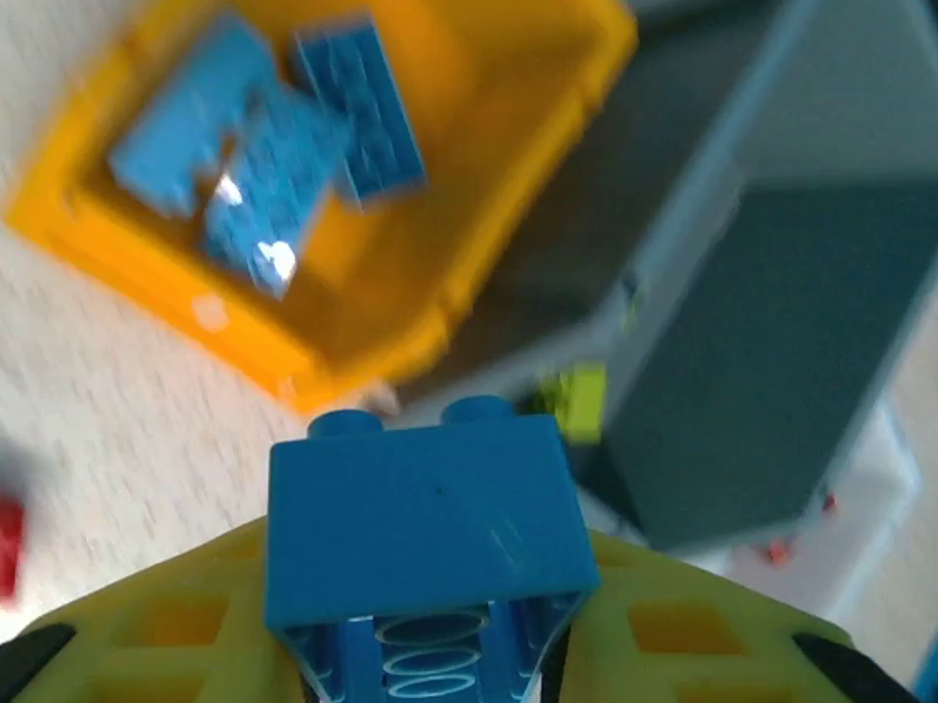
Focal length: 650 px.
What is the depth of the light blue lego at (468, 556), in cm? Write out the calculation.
Actual size ≈ 3.1 cm
Opposite edges: (268, 577), (589, 544)
Apparent size = √((589 - 268)² + (577 - 544)²) = 323 px
Distance from the camera = focal length × actual size / apparent size = 650 × 3.1 / 323 = 6.2 cm
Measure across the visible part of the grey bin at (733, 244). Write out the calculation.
Actual size ≈ 15.8 cm
Opposite edges: (584, 135), (901, 342)
Apparent size = √((901 - 584)² + (342 - 135)²) = 379 px
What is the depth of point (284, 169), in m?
0.217
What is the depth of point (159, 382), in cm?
24.2
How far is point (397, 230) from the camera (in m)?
0.255
